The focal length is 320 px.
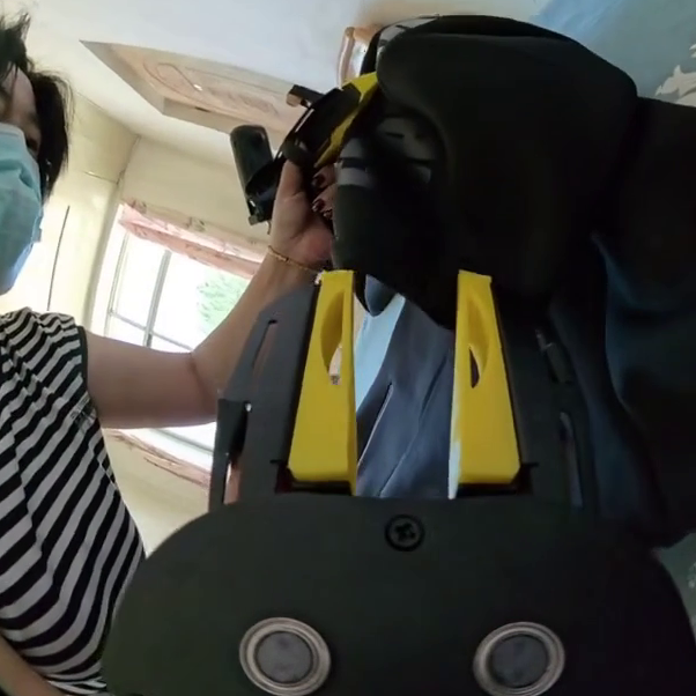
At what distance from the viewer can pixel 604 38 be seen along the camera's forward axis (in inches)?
4.95

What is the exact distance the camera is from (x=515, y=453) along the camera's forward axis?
63mm

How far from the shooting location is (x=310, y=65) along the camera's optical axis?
623mm

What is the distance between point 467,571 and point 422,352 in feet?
1.145

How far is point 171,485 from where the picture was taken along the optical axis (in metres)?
2.657

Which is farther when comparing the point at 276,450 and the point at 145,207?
the point at 145,207

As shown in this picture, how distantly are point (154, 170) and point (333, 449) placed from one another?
291.4 centimetres

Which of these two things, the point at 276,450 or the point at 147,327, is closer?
the point at 276,450

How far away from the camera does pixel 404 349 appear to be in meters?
0.446

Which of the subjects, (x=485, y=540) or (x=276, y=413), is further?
(x=276, y=413)

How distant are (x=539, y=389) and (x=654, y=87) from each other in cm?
21.2

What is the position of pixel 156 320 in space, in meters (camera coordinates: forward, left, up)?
(2.577, 1.643, 0.164)

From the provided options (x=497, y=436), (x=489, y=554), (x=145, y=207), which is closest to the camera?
(x=489, y=554)

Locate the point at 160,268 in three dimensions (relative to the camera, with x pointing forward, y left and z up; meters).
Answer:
(2.449, 1.579, 0.575)

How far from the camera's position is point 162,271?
2.460 m

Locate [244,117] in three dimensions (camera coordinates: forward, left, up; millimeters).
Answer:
(1313, 565, 1086)

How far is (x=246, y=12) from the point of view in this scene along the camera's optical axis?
17.74 inches

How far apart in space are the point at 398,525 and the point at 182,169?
281.6 cm

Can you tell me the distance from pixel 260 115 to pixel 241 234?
3.746ft

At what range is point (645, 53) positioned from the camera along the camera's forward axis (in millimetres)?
90

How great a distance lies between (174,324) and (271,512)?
2.934 m

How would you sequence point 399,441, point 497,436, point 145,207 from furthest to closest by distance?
1. point 145,207
2. point 399,441
3. point 497,436

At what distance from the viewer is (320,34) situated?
1.590ft
